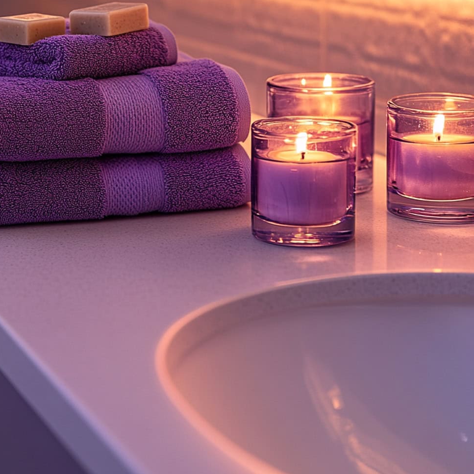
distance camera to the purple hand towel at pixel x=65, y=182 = 1.27 m
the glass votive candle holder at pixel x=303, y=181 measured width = 0.08 m
